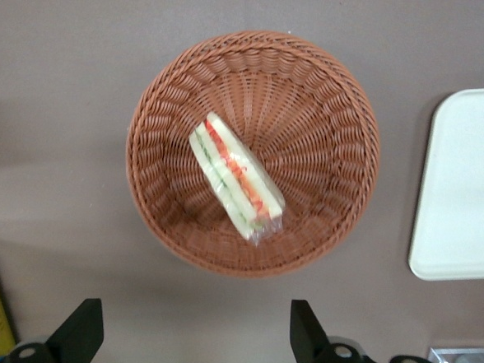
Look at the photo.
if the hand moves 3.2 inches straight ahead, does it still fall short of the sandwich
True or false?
True.
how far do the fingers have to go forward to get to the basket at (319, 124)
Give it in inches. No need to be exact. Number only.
10
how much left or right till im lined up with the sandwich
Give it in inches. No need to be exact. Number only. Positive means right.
1
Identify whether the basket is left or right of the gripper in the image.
right
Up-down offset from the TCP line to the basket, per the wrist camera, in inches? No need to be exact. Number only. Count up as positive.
4
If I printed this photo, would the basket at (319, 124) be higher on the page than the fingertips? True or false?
True.
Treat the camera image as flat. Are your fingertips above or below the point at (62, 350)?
Above.
